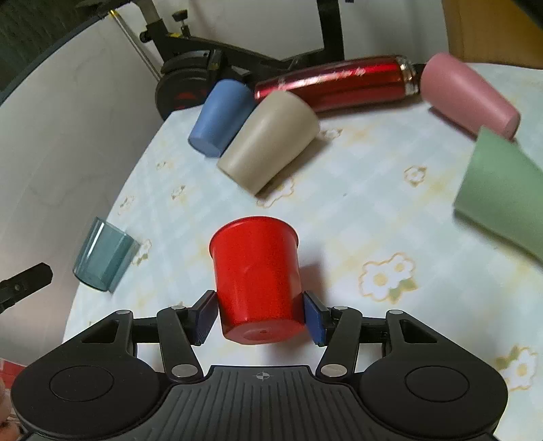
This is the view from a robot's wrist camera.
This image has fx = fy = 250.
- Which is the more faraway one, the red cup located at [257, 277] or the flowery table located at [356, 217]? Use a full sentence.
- In this photo, of the red cup located at [257, 277] and the flowery table located at [356, 217], the more distant one is the flowery table.
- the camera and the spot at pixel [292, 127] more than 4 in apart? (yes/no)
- yes
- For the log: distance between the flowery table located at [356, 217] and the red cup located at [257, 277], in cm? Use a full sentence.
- The straight-line distance between the flowery table located at [356, 217] and the red cup located at [257, 277] is 12.2 cm.
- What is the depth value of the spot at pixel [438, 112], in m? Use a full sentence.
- The camera is separated from the spot at pixel [438, 112] by 0.217 m.
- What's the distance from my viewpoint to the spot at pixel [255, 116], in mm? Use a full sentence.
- The spot at pixel [255, 116] has a depth from the camera of 236 mm.
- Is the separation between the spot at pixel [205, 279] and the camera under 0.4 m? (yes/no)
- yes
